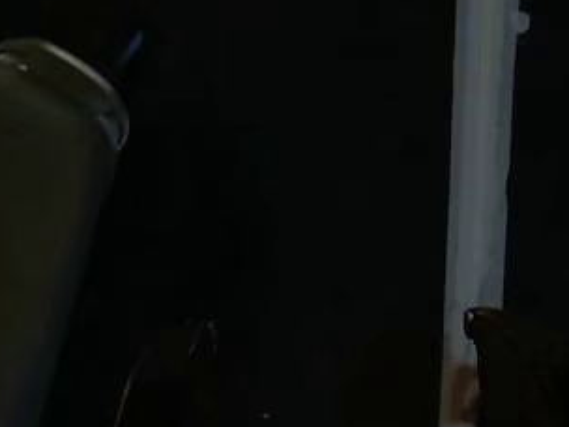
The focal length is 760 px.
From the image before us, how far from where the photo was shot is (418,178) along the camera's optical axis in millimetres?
563

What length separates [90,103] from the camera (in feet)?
0.858

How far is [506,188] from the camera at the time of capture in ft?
1.860

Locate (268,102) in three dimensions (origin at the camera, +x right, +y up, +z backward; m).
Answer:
(-0.012, 0.081, -0.555)

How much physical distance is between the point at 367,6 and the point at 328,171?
0.122 meters

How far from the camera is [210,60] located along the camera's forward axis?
0.552m

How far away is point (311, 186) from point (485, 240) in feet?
0.451

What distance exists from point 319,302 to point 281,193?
86 millimetres

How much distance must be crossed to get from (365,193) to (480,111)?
103 millimetres

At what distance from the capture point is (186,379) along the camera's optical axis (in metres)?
0.089

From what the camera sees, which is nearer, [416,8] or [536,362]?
[536,362]

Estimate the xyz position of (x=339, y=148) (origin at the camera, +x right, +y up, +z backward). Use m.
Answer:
(0.040, 0.047, -0.559)

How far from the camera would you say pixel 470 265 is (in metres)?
0.572

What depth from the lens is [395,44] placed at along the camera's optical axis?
21.82 inches

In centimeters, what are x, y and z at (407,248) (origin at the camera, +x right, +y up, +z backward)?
(9.1, -2.6, -56.8)

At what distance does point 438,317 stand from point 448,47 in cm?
20.0

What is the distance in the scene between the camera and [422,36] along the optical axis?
554mm

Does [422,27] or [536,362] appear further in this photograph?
[422,27]

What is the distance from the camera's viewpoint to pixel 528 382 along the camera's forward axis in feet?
0.293
